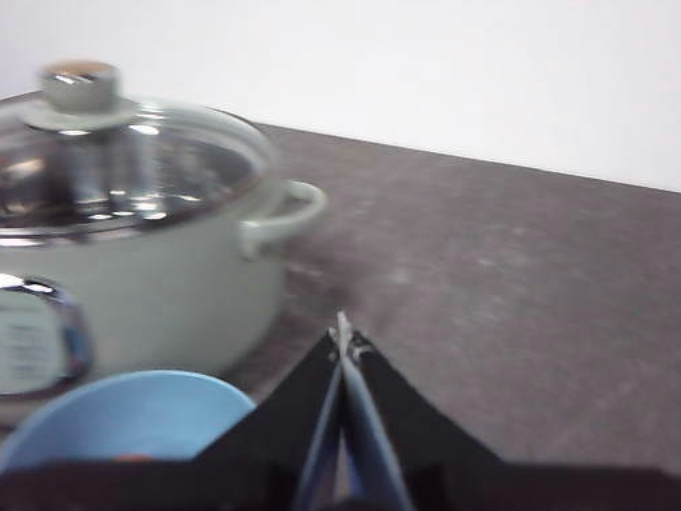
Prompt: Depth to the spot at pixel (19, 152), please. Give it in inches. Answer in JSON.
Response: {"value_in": 17.2}

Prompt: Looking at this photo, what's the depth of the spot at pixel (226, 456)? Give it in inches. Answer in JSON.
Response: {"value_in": 3.1}

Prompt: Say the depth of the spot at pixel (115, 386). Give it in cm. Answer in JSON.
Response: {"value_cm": 31.8}

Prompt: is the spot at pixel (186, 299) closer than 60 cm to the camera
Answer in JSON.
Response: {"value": true}

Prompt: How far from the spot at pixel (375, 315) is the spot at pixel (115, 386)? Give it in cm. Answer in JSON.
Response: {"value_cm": 21.7}

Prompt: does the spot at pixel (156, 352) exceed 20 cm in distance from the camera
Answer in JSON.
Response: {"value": true}

